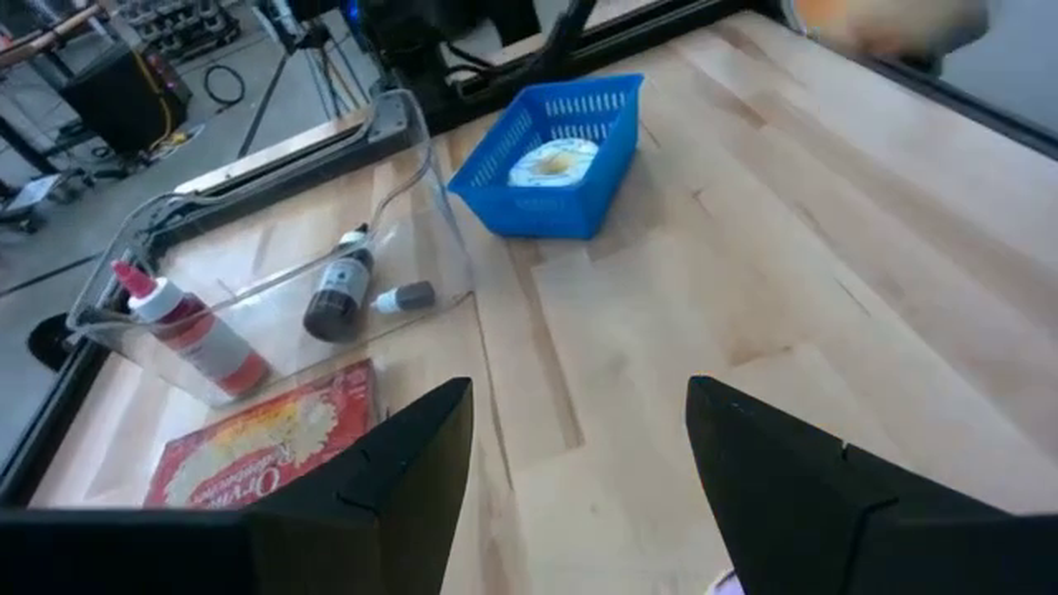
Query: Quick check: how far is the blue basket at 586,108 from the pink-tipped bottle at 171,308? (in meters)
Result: 0.347 meters.
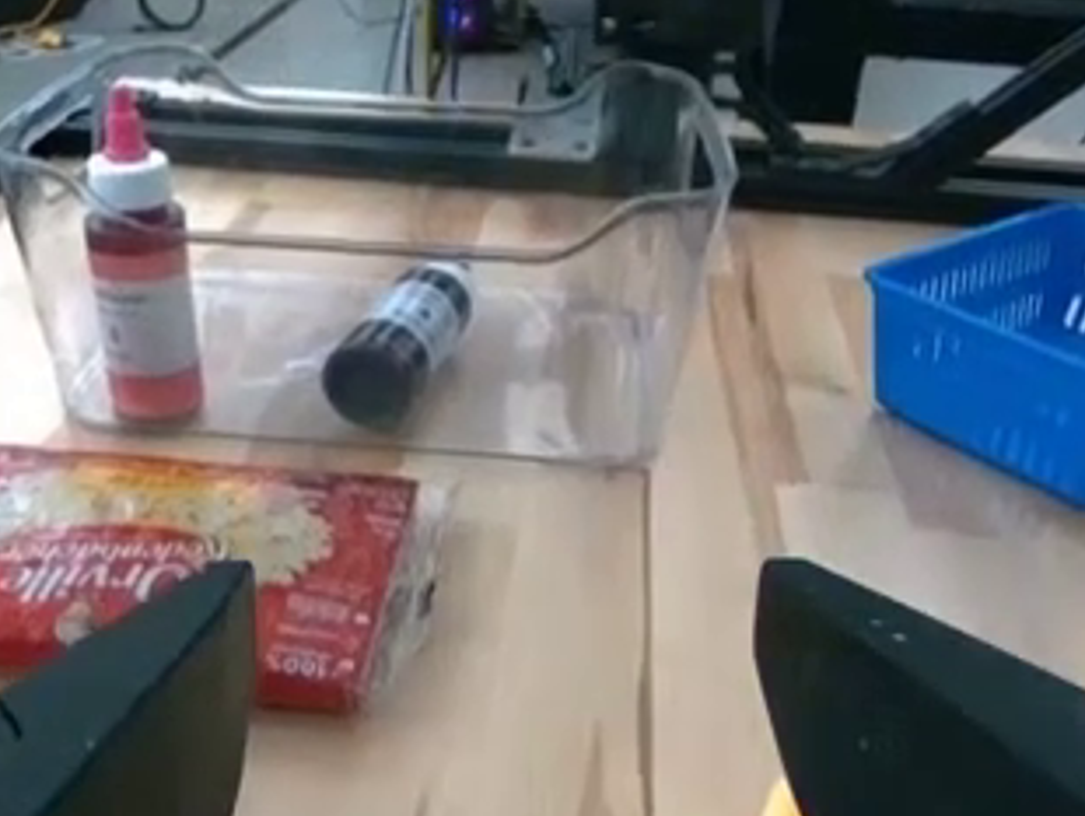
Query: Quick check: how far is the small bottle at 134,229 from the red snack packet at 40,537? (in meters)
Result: 0.107 meters.
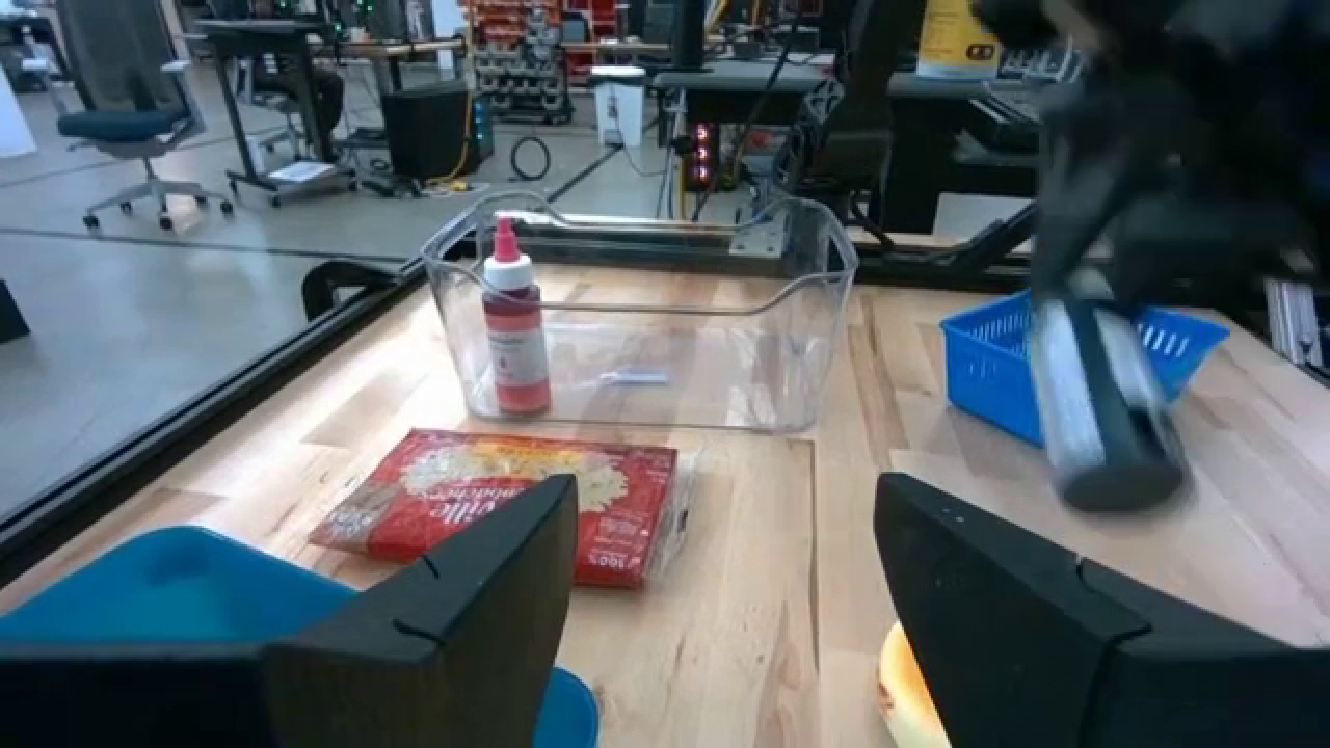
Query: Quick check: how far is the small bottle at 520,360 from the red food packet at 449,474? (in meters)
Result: 0.083 meters.
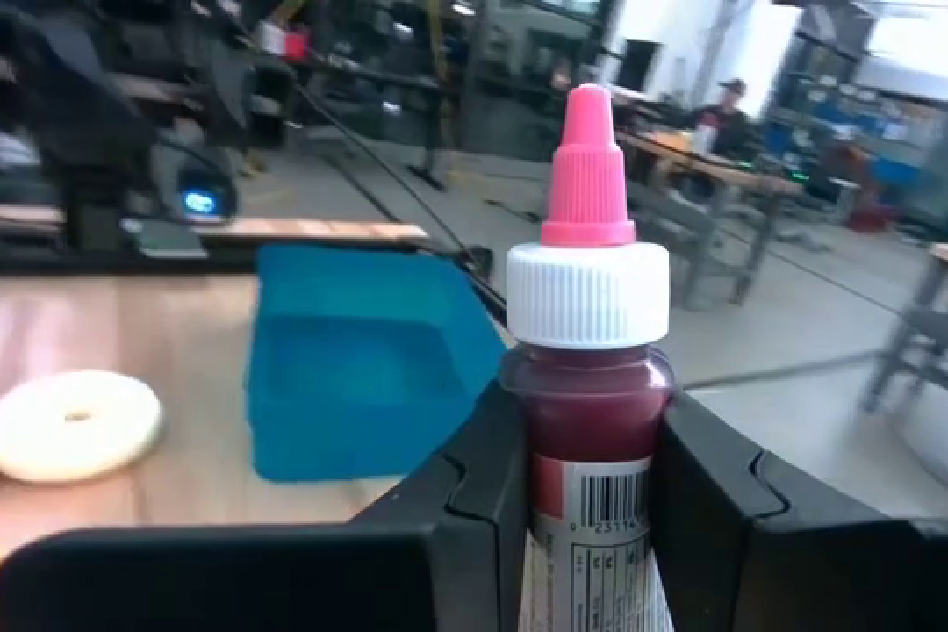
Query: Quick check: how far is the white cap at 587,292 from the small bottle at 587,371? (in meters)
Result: 0.012 meters.
